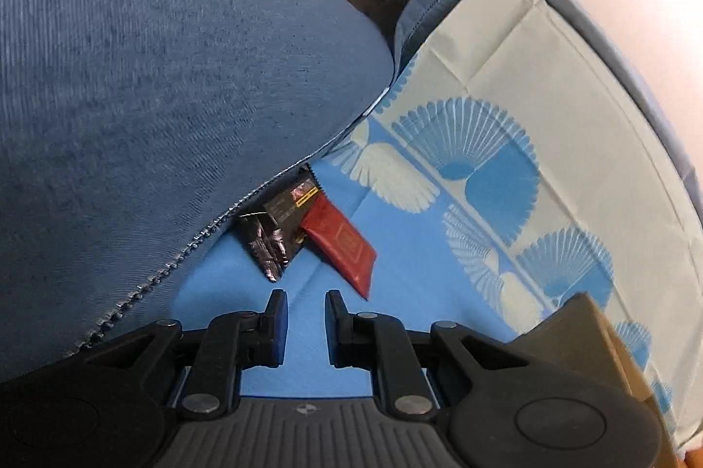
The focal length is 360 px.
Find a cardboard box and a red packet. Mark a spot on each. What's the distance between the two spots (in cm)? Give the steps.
Cardboard box: at (576, 339), depth ≈ 23.7 cm
Red packet: at (325, 223), depth ≈ 28.7 cm
Difference in the image plane ≈ 24.4 cm
Depth difference = 28.7 − 23.7 = 5.0 cm
Distance = √(difference in the image plane² + depth difference²) = √(24.4² + 5.0²) = 24.9 cm
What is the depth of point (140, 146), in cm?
6.8
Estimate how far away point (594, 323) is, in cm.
22.9
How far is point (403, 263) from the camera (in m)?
0.366
